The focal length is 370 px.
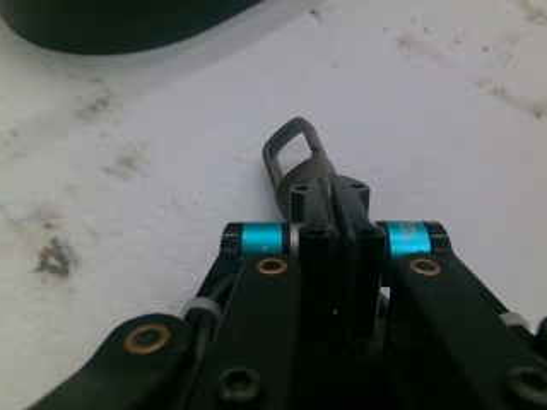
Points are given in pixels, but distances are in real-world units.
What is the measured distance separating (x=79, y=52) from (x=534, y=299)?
216 mm

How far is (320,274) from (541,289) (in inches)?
3.19

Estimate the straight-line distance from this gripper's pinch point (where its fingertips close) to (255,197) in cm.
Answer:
3.5

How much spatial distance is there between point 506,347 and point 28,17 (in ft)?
0.715

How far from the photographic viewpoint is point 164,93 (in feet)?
0.552

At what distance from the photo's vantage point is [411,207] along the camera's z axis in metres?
0.131

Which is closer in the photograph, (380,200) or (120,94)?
(380,200)

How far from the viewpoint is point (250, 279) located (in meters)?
0.071

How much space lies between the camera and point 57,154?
153 millimetres

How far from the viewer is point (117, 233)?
0.133 meters

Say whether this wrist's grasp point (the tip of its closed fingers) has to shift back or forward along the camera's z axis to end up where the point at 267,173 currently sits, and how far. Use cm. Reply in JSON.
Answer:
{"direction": "forward", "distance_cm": 3.0}

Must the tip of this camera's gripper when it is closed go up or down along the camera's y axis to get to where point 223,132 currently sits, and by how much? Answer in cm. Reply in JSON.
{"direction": "up", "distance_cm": 3.7}

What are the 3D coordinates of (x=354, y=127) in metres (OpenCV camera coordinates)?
(0.034, -0.032, 0.152)

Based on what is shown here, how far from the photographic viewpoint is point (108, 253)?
0.424 feet

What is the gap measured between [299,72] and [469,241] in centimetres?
10.4

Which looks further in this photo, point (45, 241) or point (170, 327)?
point (45, 241)

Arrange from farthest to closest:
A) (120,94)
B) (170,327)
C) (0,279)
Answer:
(120,94)
(0,279)
(170,327)

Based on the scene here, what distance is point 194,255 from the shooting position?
0.127 m

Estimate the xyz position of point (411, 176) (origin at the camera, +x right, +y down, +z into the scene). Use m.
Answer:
(0.052, -0.011, 0.138)

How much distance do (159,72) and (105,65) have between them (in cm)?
2.8

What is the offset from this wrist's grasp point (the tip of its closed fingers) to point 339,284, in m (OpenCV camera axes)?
(-0.001, 0.011, -0.027)

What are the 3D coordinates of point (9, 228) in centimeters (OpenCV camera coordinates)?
(-9.4, 0.8, 13.7)

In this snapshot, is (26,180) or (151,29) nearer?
(26,180)

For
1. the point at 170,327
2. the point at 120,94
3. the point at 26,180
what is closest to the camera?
the point at 170,327

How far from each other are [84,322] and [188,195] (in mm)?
53

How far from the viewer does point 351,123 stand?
0.153m

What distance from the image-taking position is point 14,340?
0.116 meters
